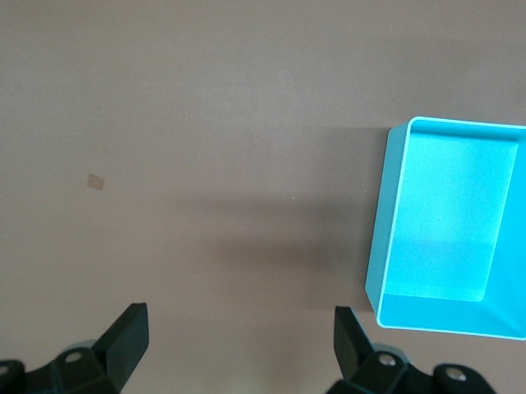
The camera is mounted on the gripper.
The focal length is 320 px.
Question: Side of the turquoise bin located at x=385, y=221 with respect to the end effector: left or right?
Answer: Right, as far as I can tell.

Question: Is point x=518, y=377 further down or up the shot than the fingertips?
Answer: In the shot, point x=518, y=377 appears further down.

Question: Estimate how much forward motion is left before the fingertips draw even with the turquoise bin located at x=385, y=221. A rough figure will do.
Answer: Estimated 0.33 m.

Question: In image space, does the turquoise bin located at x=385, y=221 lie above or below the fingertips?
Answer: The turquoise bin located at x=385, y=221 appears above the fingertips in the frame.

